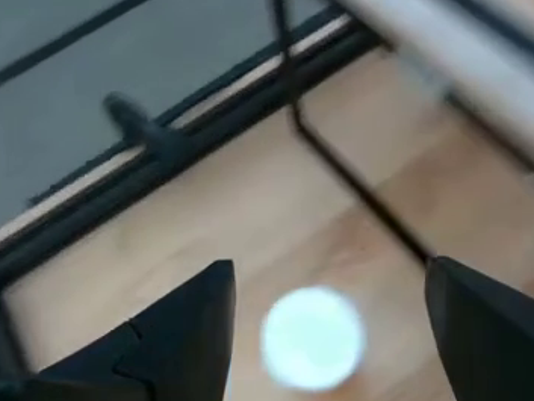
Q: The white-capped orange bottle: still ahead of the fingertips after they advance 50 mm in the direction they face? (Y/N)
A: Y
Q: Would the jaws have to travel up or down in the wrist-cam image to be aimed directly at the white-capped orange bottle?
A: down
